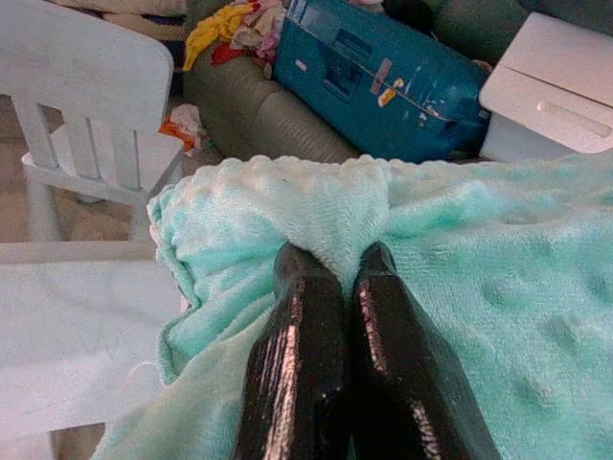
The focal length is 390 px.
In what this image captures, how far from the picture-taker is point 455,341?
9.4 cm

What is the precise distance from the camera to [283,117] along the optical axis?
108.4cm

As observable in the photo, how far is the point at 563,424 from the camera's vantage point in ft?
0.282

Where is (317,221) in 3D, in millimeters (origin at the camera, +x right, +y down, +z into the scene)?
(2, -1, 91)

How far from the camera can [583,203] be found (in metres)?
0.139

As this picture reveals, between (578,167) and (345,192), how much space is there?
0.466 feet

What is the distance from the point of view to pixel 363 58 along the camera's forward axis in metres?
0.901

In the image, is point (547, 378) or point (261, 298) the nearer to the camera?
point (547, 378)

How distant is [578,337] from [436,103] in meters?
0.770

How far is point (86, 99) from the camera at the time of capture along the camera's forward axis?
718 millimetres

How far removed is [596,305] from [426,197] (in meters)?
0.054

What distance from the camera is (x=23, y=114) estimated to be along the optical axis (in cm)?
75.7

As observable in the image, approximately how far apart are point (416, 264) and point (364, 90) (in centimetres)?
87.7

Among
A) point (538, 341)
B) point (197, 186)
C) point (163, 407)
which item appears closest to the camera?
point (163, 407)

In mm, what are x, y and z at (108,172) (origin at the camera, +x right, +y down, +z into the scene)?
(-448, -125, 865)

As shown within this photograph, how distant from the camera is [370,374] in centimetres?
6.0

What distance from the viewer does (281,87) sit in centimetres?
114.3

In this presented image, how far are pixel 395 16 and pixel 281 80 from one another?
17.42 inches

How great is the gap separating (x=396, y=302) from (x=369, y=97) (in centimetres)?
89.9

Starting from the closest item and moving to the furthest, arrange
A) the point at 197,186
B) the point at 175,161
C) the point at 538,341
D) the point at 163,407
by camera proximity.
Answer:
the point at 163,407 < the point at 538,341 < the point at 197,186 < the point at 175,161

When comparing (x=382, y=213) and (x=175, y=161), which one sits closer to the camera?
(x=382, y=213)

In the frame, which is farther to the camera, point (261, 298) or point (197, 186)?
point (197, 186)

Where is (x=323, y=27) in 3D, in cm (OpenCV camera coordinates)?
(3.6, -50.9, 98.4)
